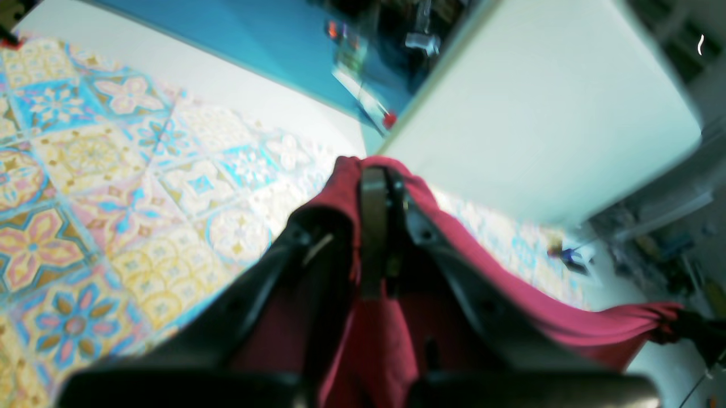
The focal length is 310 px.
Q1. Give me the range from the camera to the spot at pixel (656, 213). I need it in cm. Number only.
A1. 128.8

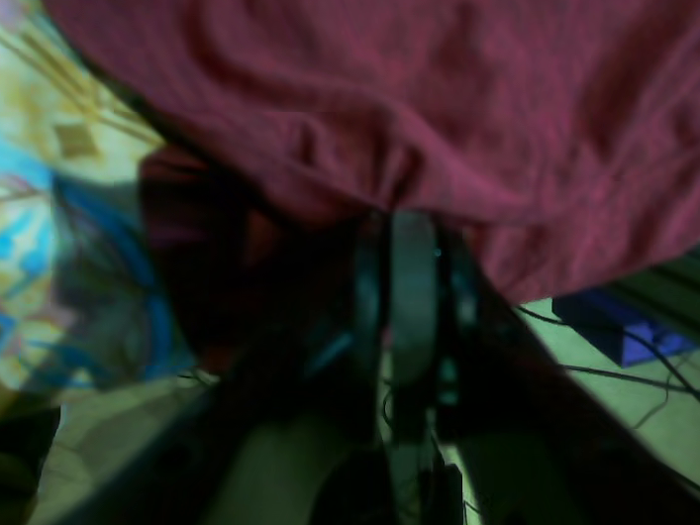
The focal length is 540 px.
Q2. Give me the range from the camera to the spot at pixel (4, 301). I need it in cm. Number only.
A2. 13.8

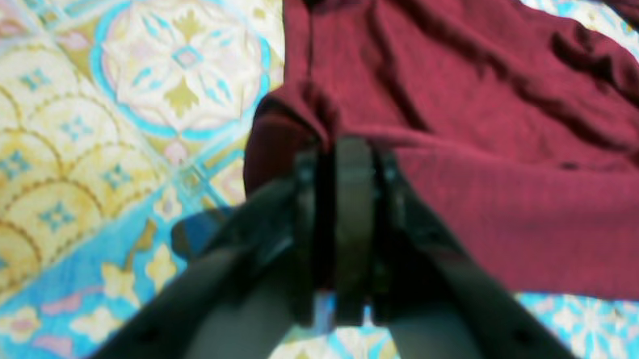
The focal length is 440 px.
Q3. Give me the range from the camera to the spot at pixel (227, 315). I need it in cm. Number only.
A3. 7.2

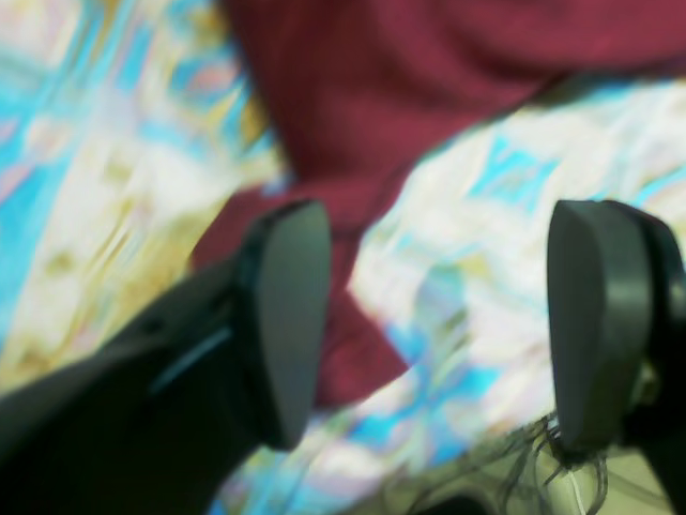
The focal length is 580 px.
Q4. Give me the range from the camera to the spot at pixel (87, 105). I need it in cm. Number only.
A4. 19.6

